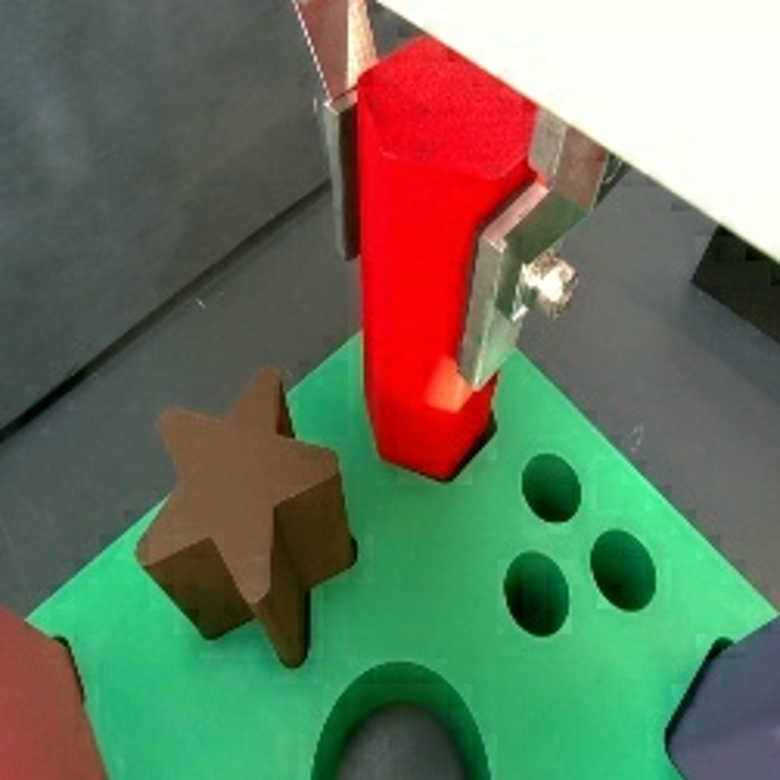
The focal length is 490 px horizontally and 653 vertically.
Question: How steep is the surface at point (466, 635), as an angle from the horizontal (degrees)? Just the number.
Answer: 0

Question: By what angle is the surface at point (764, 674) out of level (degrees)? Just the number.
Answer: 87

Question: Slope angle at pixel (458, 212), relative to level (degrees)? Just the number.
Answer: 82

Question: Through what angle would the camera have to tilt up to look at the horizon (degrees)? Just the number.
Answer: 54

